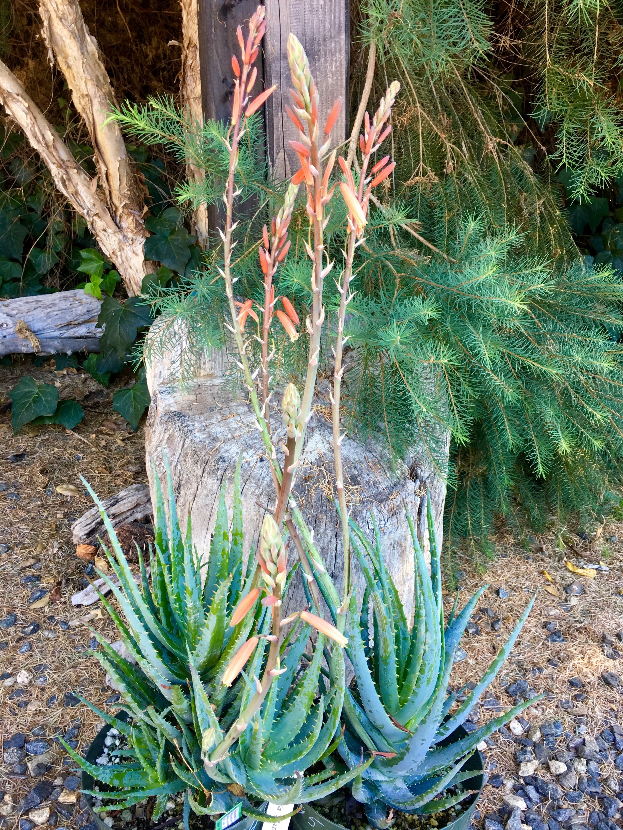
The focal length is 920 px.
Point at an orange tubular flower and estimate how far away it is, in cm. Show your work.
Position in the image: (238, 661)
Edges: (222, 684), (256, 637)
Size in pixels = √((256 − 222)² + (684 − 637)²) = 58 px
True size ≈ 3.7 cm
Distance = focal length × true size ÷ size in pixels = 920 × 3.7 ÷ 58 = 58.7 cm
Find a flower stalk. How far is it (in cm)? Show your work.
Position in the image: (343, 284)
Edges: (343, 612), (393, 85)
Size in pixels = √((393 − 343)² + (612 − 85)²) = 529 px
True size ≈ 35.2 cm
Distance = focal length × true size ÷ size in pixels = 920 × 35.2 ÷ 529 = 61.2 cm
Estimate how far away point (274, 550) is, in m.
0.564
